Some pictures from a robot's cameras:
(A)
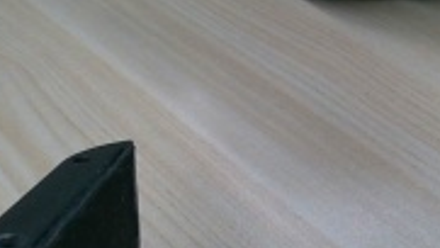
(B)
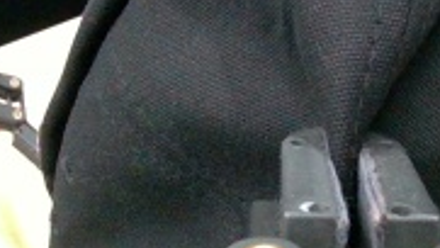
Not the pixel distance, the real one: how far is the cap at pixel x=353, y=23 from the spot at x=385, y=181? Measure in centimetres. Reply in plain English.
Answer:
They're about 2.9 centimeters apart.
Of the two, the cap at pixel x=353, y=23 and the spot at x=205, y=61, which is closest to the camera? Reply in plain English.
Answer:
The cap at pixel x=353, y=23 is closer to the camera.
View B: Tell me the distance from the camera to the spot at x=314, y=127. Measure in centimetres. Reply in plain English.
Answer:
Depth: 10.3 centimeters.
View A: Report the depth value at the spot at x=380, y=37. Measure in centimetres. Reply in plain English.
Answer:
About 16.5 centimeters.
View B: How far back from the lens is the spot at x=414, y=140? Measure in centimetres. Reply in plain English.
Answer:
Maybe 10.1 centimeters.
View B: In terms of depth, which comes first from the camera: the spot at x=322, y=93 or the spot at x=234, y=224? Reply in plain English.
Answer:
the spot at x=322, y=93
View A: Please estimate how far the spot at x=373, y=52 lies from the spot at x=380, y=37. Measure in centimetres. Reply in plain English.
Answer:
My estimate is 0.7 centimeters.
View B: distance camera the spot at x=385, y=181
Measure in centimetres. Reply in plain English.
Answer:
That's 8.3 centimeters.
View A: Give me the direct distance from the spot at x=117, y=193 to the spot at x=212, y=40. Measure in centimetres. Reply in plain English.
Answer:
10.6 centimeters
